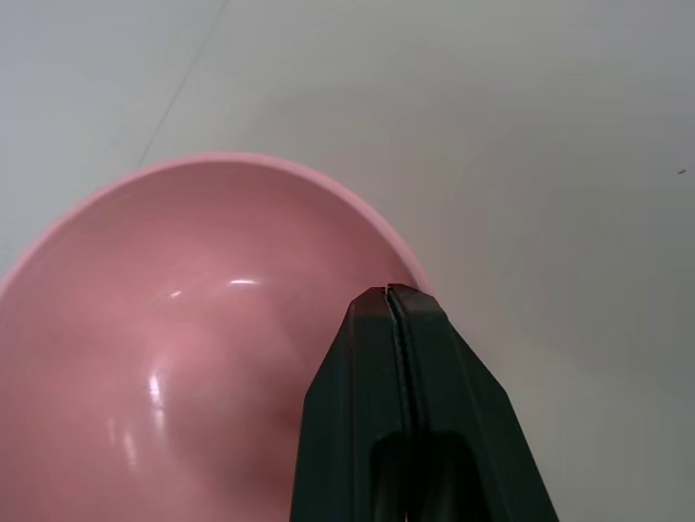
The distance from the camera to point (x=287, y=172) exceeds that to point (x=424, y=388) by 4.6 centimetres.
The straight-line distance between point (x=200, y=397) and point (x=127, y=178) is 7.5 centimetres.
Between point (x=127, y=178) and point (x=200, y=397), the one closer to the camera is point (x=127, y=178).
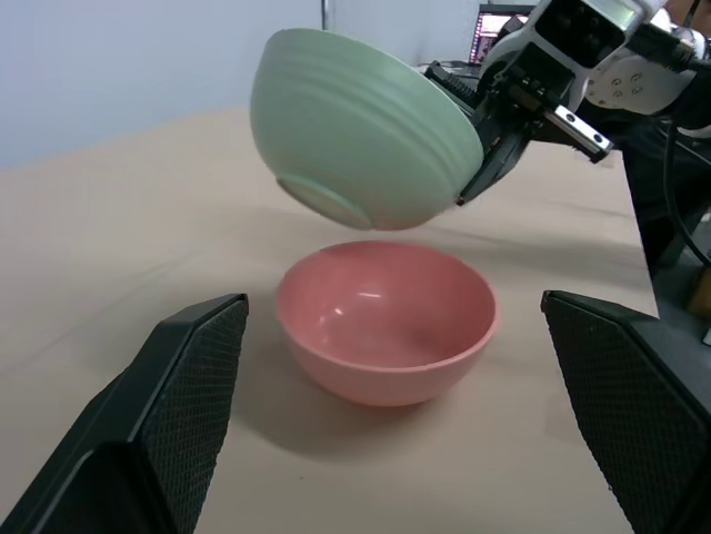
The distance from the camera to point (x=363, y=220) exceeds that to point (x=609, y=455) by 17.2 centimetres.
The straight-line distance between point (x=377, y=174) and point (x=471, y=161) is 5.3 centimetres.
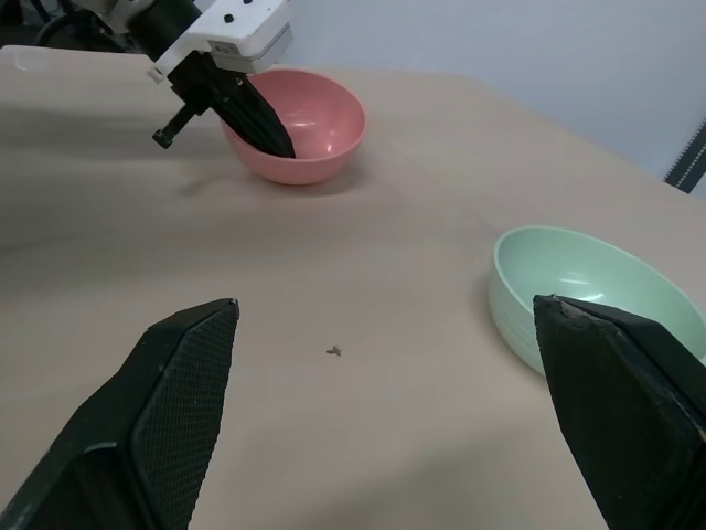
The distance from the camera to point (x=327, y=97) exceeds that to point (x=574, y=440) by 34.1 centimetres.
The straight-line distance between point (x=327, y=97) and point (x=505, y=236) is 23.4 centimetres.
